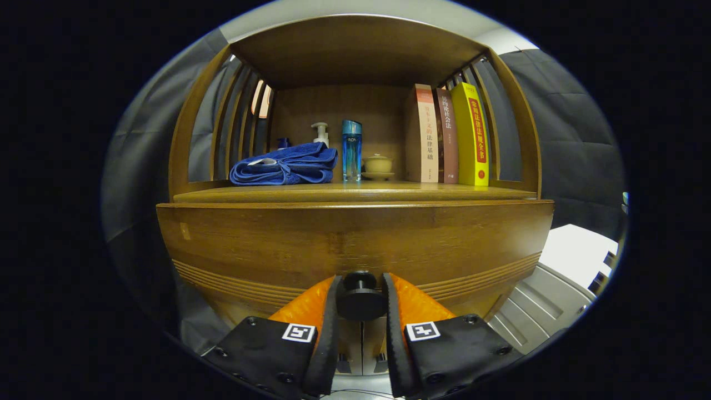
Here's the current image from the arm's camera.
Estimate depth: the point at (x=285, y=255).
16.4 centimeters.

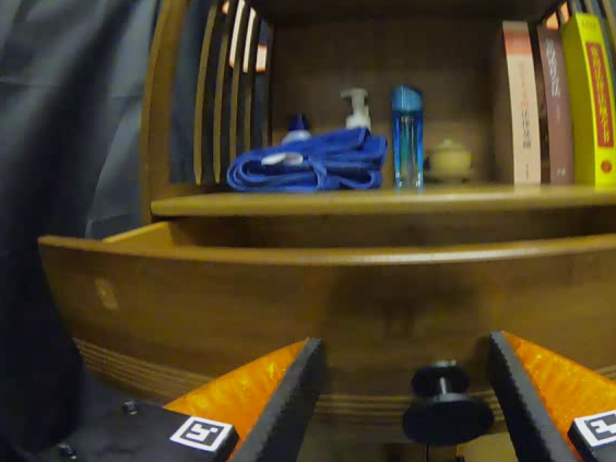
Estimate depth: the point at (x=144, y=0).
96.0 centimeters.

